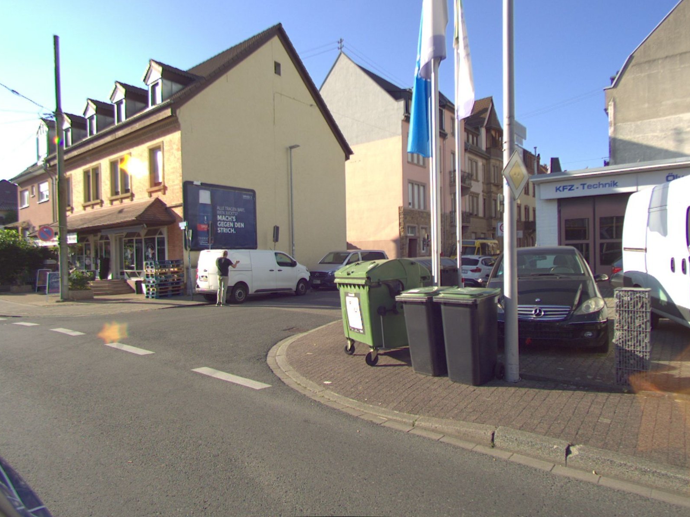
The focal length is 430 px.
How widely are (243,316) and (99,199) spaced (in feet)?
54.8

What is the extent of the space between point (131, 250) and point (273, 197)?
23.3 ft

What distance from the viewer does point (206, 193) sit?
18.6 m

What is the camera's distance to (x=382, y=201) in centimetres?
3278

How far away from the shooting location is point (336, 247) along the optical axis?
25875 millimetres

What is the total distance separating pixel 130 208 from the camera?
19.7 metres

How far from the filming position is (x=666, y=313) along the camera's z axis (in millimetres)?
6820

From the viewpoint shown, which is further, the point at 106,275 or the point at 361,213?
the point at 361,213

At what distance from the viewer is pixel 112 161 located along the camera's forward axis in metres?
21.6

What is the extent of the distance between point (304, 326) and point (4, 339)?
6196 millimetres

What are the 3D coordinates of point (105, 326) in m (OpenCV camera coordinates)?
(-5.79, 1.60, 10.35)

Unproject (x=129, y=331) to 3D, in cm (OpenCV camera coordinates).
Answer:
(-482, 158, 958)

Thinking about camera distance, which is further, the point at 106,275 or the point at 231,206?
the point at 106,275

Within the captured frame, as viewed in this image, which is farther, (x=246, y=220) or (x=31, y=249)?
(x=31, y=249)

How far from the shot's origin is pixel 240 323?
10854mm

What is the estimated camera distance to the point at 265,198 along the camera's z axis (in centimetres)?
2137

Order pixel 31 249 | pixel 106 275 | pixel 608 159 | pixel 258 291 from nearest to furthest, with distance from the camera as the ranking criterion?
pixel 258 291
pixel 106 275
pixel 31 249
pixel 608 159

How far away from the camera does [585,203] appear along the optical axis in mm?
15338

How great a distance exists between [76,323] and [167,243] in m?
7.65

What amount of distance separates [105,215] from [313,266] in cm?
1042

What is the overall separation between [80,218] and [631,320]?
25364 millimetres

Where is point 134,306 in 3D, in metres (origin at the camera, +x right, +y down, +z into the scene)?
(-7.49, 1.66, 15.28)

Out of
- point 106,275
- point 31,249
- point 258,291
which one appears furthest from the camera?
point 31,249
